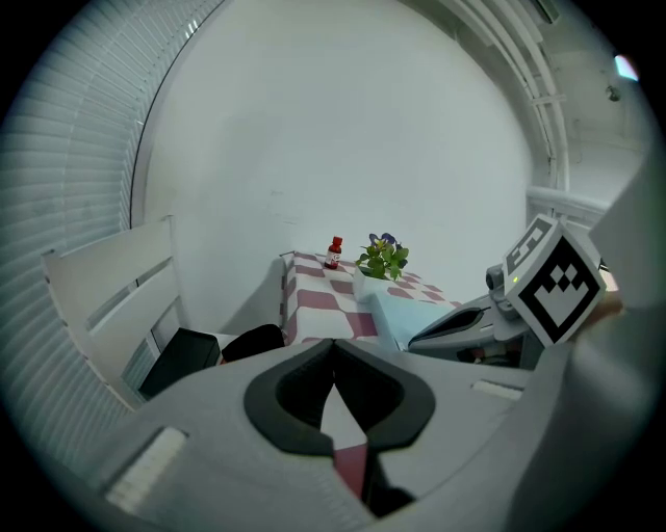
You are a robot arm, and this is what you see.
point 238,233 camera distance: 52.4 cm
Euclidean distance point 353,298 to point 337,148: 53.4 cm
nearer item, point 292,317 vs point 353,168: point 292,317
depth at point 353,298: 35.4 cm
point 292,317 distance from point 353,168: 56.4 cm
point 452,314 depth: 16.9 cm
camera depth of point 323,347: 9.1 cm
